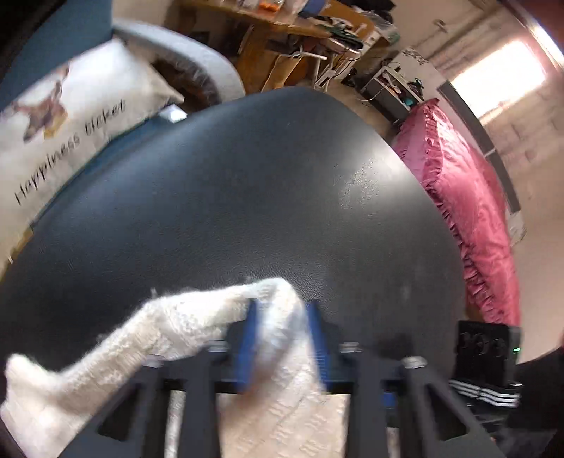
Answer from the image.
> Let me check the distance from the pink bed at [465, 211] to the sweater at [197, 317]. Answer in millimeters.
885 millimeters
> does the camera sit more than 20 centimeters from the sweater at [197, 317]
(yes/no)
no
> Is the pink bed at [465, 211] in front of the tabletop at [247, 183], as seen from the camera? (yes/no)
no
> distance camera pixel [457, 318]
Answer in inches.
11.6 inches
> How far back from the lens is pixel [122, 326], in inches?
4.4 inches
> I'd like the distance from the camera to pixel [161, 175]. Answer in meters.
0.156 meters
